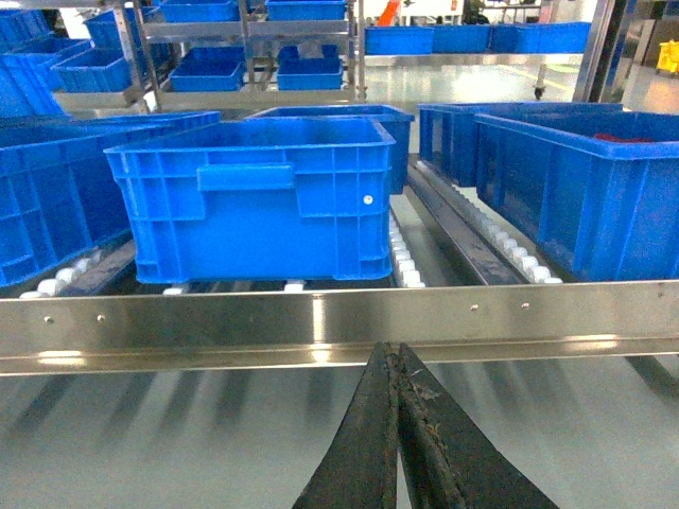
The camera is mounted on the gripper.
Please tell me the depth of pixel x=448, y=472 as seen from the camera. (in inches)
Approximately 2.5 in

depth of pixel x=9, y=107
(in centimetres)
Approximately 102.4 cm

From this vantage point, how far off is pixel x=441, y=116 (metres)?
Approximately 1.035 m

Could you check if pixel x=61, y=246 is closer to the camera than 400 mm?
No

